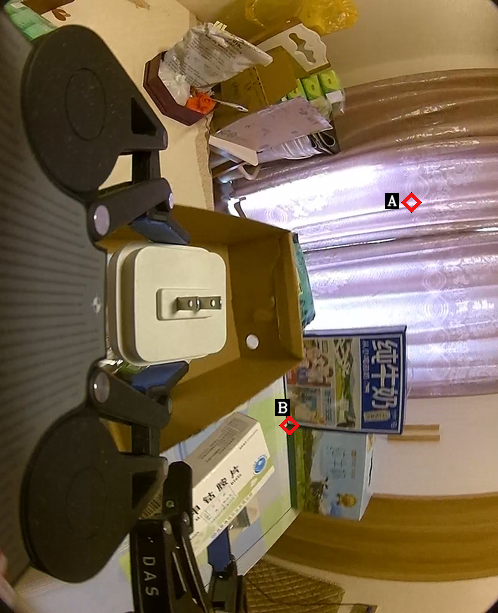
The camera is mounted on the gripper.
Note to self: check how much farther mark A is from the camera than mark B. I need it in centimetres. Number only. 60.6
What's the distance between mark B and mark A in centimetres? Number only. 125.9
